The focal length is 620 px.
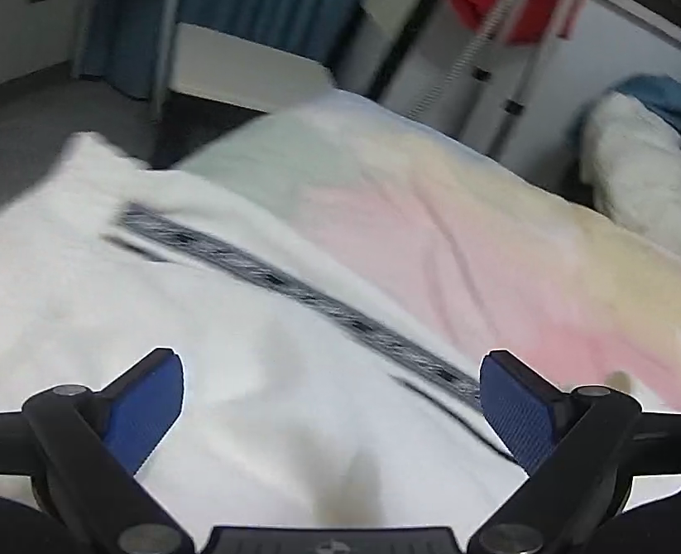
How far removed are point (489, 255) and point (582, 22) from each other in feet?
4.365

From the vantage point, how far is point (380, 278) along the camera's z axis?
0.492 m

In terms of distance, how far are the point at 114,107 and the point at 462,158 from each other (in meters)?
1.634

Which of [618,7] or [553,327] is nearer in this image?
[553,327]

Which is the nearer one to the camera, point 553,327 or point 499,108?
point 553,327

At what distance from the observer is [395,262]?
20.26 inches

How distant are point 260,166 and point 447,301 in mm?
207

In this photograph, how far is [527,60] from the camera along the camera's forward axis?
5.387ft

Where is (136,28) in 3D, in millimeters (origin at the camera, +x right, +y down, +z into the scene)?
(-701, -838, 1931)

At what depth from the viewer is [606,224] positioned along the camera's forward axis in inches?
28.92

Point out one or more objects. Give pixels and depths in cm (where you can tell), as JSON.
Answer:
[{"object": "bed", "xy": [616, 233], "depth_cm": 73.2}, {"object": "white garment", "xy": [161, 299]}]

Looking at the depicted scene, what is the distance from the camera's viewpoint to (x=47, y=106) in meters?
1.841

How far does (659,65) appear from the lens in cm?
153.6

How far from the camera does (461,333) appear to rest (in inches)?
18.86

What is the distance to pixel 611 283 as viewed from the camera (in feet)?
2.039

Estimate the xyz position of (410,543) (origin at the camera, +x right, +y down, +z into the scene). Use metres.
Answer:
(0.008, 0.030, 0.064)

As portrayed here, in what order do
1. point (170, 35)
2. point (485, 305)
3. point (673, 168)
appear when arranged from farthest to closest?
point (170, 35) → point (673, 168) → point (485, 305)

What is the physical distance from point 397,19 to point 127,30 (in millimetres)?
1127
